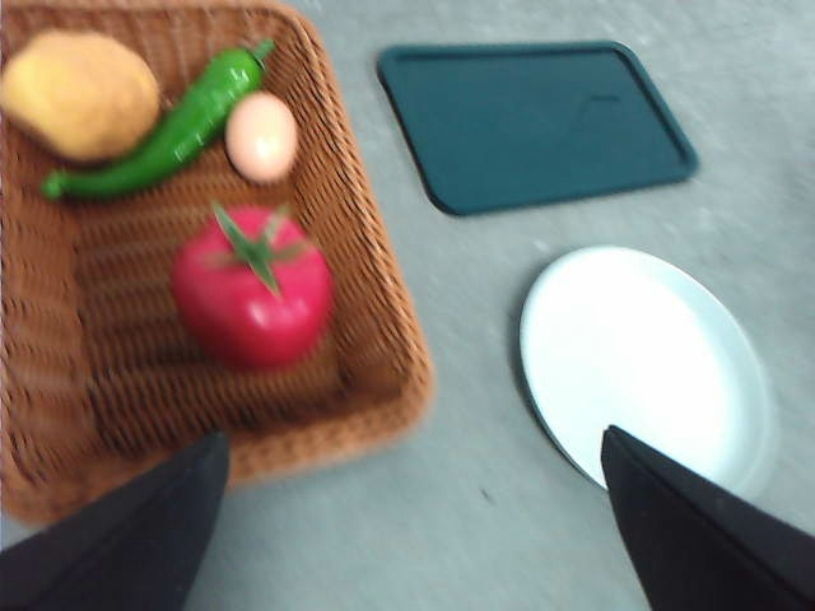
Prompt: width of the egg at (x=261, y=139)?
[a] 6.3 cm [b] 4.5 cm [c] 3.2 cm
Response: b

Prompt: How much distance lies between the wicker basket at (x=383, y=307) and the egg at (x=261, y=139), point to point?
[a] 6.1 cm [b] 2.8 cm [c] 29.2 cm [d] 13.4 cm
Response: d

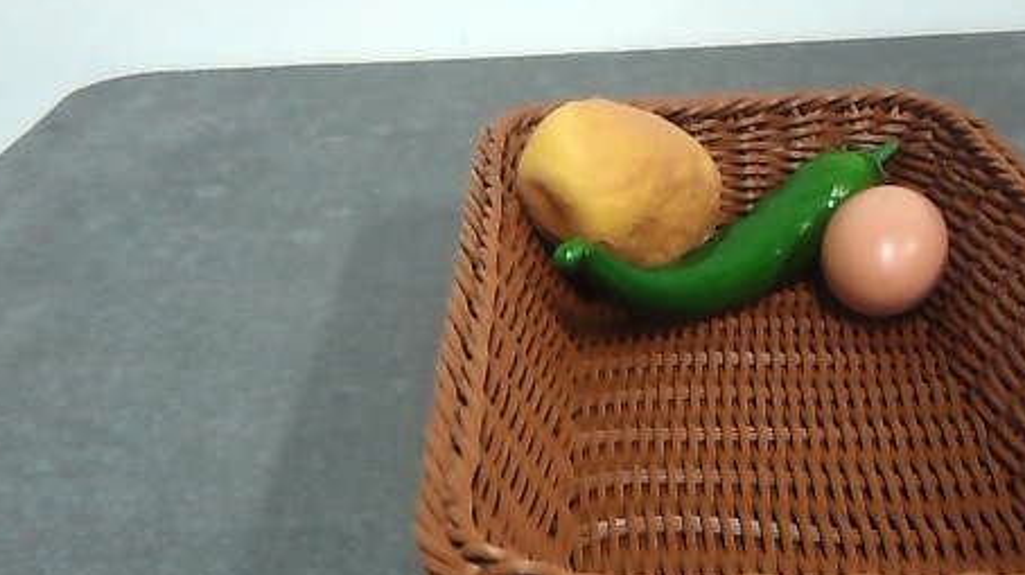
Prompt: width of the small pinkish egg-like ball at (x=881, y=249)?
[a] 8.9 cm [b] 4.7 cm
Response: b

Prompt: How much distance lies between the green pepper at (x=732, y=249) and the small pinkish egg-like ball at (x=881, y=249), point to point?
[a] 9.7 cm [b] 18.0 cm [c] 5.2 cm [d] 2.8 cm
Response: c

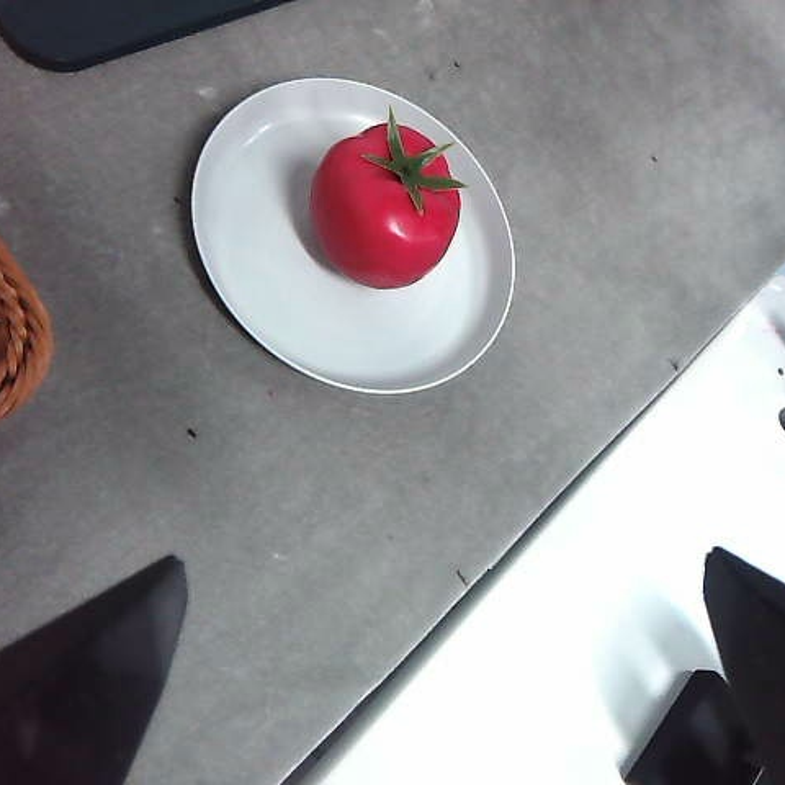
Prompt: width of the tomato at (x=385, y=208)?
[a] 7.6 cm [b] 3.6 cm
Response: a

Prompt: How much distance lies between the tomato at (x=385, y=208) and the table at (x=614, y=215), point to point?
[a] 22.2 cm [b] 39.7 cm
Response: a

